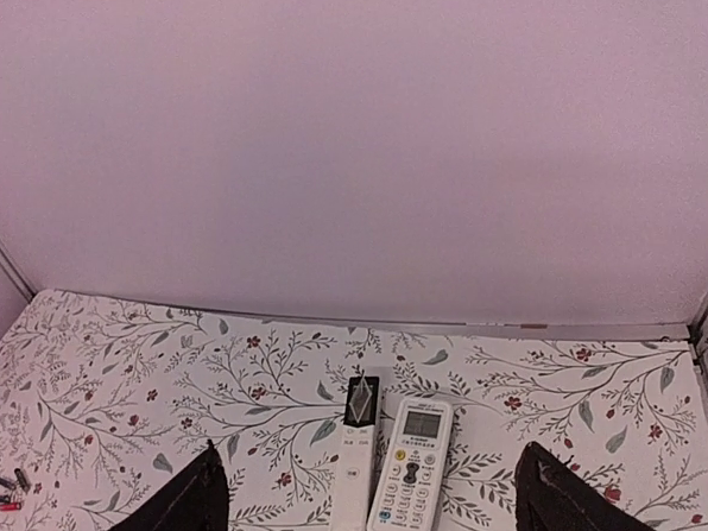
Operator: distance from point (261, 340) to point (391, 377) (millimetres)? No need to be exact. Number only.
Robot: 167
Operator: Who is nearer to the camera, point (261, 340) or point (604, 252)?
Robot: point (604, 252)
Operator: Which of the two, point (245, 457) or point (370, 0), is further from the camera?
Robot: point (245, 457)
